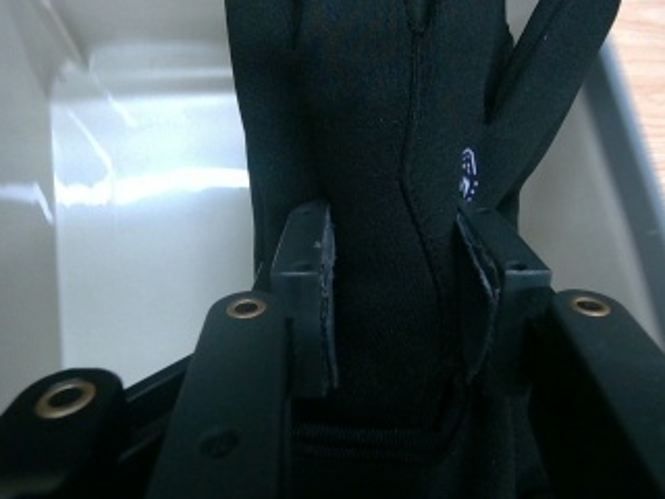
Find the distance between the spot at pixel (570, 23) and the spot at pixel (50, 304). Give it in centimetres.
19.0cm
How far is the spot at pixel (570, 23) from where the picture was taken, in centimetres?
10.5cm
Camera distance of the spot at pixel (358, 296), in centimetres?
9.7cm
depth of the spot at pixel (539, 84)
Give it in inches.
4.2in
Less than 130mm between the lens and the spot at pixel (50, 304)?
no
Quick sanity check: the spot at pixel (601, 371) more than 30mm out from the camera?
yes
